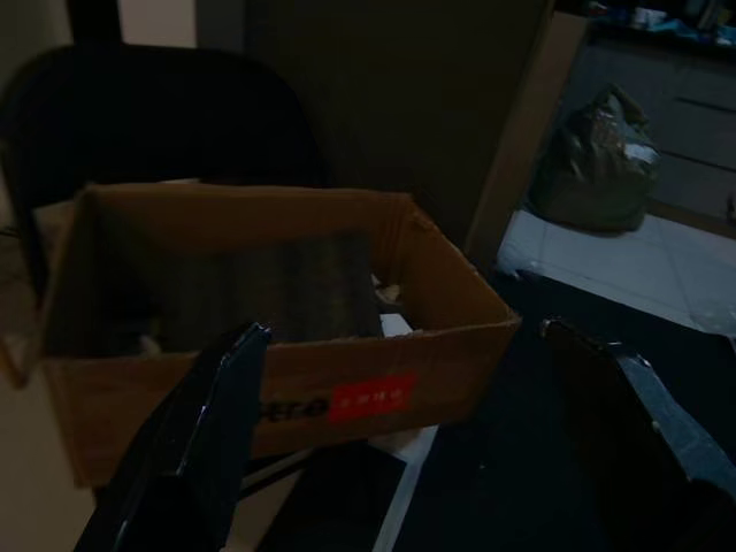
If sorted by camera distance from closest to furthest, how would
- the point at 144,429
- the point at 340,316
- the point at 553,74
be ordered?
the point at 144,429 → the point at 340,316 → the point at 553,74

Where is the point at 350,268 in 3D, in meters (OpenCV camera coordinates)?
(-0.027, -0.004, 0.509)

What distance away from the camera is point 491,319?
574mm

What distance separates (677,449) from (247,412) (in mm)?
74

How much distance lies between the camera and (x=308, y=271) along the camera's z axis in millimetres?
512

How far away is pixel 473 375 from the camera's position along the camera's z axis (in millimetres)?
543

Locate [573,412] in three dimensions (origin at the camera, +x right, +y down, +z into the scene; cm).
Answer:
(4.1, 2.9, 9.7)

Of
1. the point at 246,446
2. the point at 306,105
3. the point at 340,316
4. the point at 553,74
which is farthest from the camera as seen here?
the point at 306,105

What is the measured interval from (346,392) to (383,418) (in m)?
0.08

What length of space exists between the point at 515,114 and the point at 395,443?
0.71m

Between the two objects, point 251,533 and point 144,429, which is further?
point 251,533

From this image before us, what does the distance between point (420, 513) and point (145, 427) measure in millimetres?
949

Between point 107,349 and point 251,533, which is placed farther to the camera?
point 251,533

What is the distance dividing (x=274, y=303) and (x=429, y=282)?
286mm

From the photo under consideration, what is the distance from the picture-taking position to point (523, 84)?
2.241ft

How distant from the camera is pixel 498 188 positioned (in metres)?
0.78

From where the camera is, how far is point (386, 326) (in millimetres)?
567

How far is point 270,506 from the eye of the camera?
0.87 meters

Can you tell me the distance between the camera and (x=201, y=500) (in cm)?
7.1

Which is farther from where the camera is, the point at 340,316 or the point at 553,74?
the point at 553,74

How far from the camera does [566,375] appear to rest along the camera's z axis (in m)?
0.10

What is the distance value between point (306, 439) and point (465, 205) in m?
0.48

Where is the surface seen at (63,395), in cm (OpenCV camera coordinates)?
(-24.8, 9.8, 37.1)
